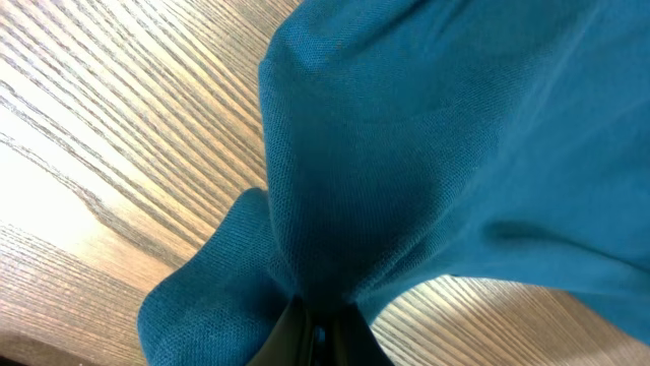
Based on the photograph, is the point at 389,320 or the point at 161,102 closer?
the point at 161,102

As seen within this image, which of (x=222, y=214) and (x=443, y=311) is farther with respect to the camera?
(x=443, y=311)

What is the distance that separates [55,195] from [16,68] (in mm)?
69

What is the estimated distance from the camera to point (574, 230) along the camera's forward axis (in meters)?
0.273

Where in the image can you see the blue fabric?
[406, 153]

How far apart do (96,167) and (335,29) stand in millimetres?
158

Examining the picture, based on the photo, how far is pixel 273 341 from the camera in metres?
0.063

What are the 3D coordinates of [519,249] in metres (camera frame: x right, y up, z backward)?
(0.153, -0.052, -0.259)

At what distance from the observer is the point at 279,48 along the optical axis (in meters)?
0.181

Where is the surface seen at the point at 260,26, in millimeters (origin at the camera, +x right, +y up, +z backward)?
(-38, 91, -190)

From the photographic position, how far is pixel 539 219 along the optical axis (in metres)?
0.261

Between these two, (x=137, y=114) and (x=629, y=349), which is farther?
(x=629, y=349)

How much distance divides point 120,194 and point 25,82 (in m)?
0.073

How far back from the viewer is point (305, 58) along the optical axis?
0.183m

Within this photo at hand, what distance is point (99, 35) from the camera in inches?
6.80

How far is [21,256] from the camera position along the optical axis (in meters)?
0.194

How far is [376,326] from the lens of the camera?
0.269 m

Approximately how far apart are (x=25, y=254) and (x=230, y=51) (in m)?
0.171
